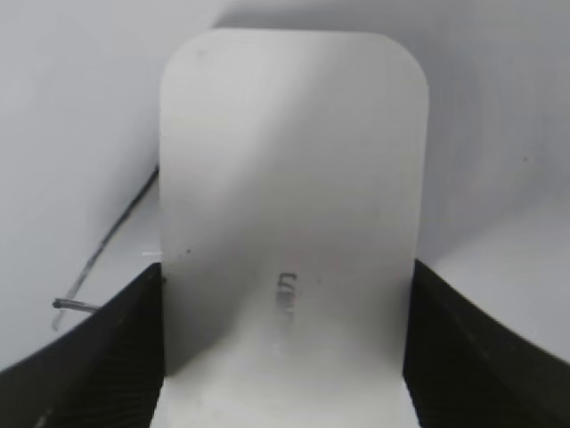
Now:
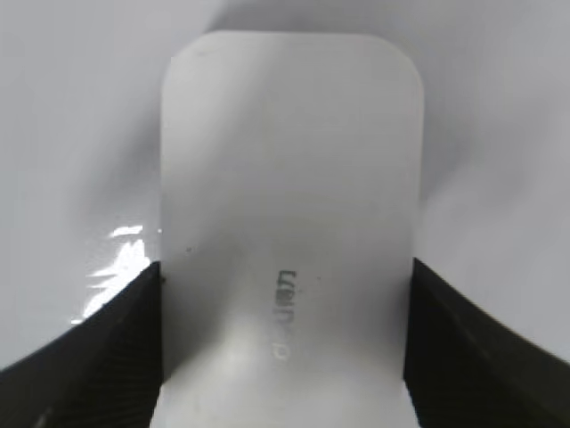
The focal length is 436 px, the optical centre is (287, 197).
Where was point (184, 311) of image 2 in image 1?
moved
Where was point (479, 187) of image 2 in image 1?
out of view
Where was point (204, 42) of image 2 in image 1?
moved
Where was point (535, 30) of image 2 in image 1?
out of view
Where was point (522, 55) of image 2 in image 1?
out of view
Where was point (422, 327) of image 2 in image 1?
on the gripper
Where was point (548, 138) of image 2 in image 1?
out of view
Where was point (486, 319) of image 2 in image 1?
on the gripper
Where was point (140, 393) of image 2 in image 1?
on the gripper
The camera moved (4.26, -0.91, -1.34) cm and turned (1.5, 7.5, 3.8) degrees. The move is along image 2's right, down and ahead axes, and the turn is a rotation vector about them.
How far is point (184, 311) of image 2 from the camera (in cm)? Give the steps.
Same point in image 1: it moved, so can't triangulate
Estimated depth ≈ 10.8 cm
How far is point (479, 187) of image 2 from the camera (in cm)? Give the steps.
Same point in image 1: out of view, so can't triangulate
Estimated depth ≈ 15.9 cm
